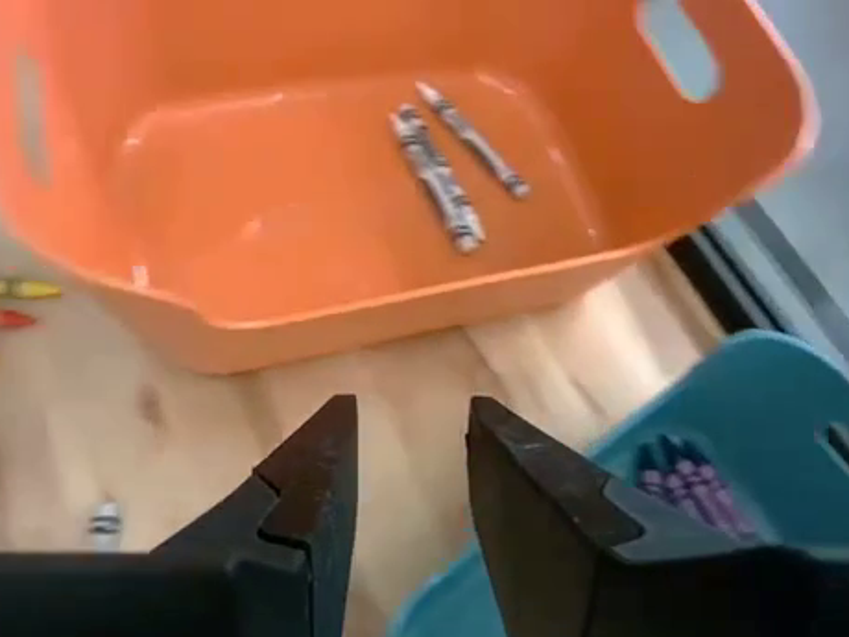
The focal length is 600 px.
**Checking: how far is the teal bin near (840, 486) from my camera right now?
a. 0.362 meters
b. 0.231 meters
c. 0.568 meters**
b.

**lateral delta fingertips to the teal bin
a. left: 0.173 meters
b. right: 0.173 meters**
b.

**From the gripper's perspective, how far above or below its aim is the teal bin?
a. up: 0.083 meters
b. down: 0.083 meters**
b.

